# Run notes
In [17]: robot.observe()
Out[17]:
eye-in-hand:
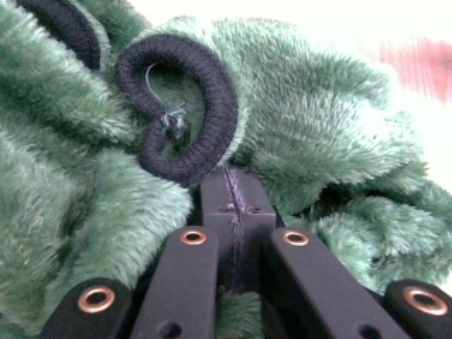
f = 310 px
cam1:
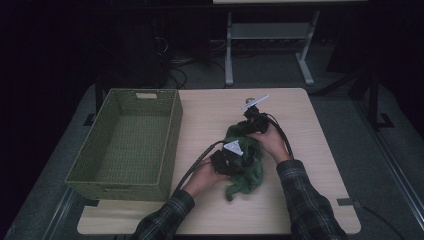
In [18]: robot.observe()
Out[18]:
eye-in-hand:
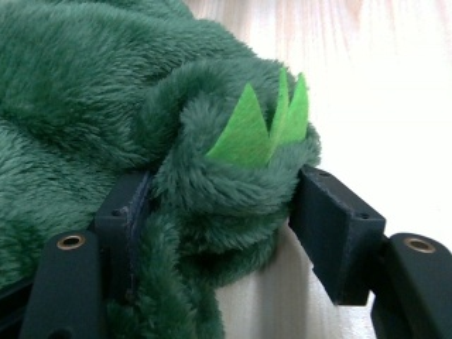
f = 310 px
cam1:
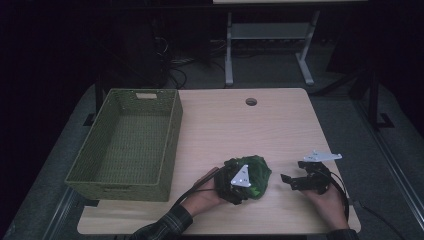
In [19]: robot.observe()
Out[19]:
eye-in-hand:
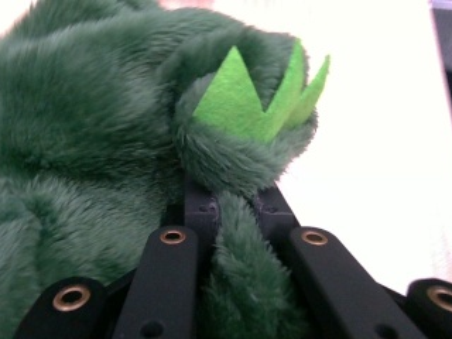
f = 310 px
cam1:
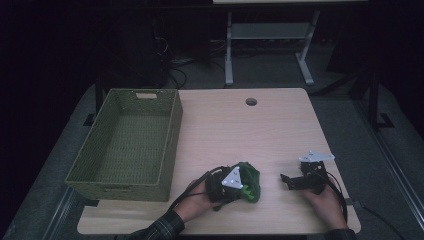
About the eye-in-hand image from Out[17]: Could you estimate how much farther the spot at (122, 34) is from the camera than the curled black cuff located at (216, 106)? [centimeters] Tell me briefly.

The spot at (122, 34) is farther by 3 centimeters.

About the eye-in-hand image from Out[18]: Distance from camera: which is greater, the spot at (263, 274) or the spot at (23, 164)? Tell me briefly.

It's the spot at (263, 274).

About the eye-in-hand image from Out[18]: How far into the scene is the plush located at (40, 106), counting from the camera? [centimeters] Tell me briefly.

Around 8 centimeters.

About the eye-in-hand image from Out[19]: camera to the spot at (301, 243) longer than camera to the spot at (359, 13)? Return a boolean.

false

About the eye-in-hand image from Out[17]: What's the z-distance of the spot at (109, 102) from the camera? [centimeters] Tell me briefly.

It's about 9 centimeters away.

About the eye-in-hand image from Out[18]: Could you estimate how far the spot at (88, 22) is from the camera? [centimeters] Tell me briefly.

I'd say 9 centimeters.

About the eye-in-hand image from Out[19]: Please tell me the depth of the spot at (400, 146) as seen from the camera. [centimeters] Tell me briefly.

The camera is 16 centimeters from the spot at (400, 146).

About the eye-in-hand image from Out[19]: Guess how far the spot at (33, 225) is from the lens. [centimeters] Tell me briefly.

9 centimeters, roughly.

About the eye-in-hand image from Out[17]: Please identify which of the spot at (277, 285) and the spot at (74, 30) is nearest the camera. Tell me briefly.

Looks like the spot at (277, 285).

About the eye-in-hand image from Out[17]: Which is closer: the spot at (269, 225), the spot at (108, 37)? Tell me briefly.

The spot at (269, 225) is nearer.

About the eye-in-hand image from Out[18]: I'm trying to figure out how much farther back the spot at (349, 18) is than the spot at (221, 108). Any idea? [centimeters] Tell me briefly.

Just about 8 centimeters.

